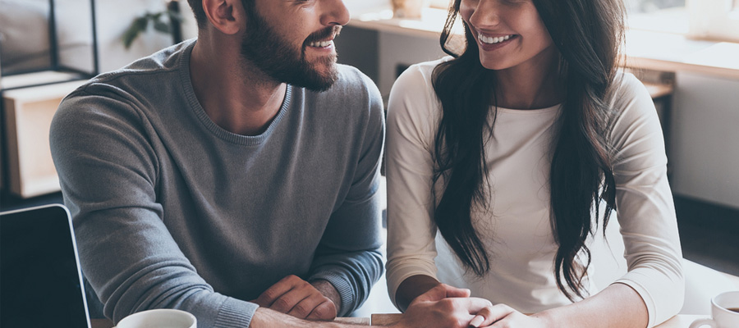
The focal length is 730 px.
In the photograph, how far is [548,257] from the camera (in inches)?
54.7

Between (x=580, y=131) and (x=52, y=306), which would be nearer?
(x=52, y=306)

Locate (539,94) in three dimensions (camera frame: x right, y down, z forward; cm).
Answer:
(33, -13, 142)

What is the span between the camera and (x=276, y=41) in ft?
4.06

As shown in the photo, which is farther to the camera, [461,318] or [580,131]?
[580,131]

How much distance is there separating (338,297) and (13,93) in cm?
277

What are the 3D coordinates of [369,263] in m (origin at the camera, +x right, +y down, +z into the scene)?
(0.00, 0.19, 1.39)

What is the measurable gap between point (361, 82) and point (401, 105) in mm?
88

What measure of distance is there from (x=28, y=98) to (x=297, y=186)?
2.61 metres

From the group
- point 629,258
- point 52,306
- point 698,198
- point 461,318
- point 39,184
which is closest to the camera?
point 52,306

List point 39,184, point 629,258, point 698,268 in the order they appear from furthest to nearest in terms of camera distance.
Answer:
point 39,184, point 698,268, point 629,258

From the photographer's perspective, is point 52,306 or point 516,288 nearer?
point 52,306

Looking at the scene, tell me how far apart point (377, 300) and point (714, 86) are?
1.95 m

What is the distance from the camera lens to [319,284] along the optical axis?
129cm

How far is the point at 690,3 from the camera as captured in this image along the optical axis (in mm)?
3010

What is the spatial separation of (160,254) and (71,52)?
3046 millimetres

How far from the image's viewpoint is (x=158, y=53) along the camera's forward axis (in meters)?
1.29

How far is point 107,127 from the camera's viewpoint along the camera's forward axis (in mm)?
1101

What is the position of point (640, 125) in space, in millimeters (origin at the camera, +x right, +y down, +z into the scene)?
(485, -70, 1305)

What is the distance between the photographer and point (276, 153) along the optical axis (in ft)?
4.16

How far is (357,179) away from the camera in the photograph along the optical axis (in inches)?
53.9

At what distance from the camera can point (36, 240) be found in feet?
2.39

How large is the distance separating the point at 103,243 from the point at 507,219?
28.2 inches
